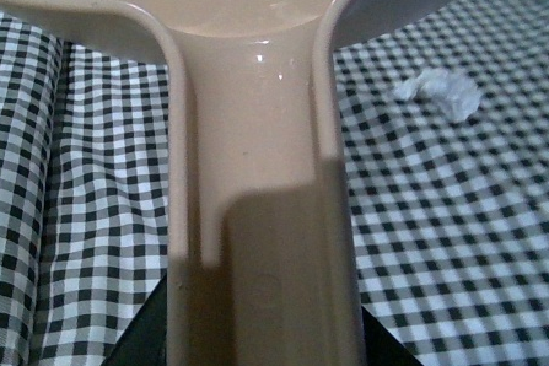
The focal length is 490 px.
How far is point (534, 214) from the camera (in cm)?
42.9
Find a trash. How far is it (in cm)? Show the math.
Location: (451, 90)
Opposite edges: (410, 78), (478, 106)
Apparent span = √((478 − 410)² + (106 − 78)²) = 74 px
True span ≈ 7.8 cm
Distance from the camera = focal length × true span ÷ apparent span = 490 × 7.8 ÷ 74 = 51.6 cm
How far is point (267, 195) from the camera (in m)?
0.090
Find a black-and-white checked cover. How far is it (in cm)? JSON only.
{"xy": [475, 210], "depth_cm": 43.6}
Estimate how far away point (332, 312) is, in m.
0.075
